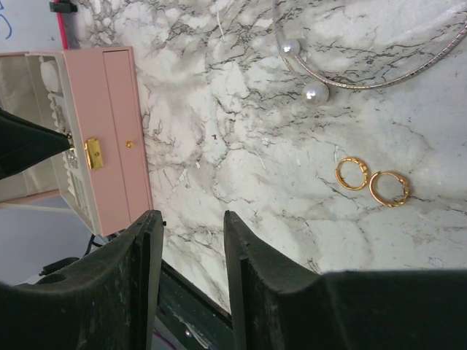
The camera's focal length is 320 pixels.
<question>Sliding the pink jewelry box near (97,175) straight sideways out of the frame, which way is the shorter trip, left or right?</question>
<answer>left</answer>
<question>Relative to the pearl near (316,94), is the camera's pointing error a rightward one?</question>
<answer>no</answer>
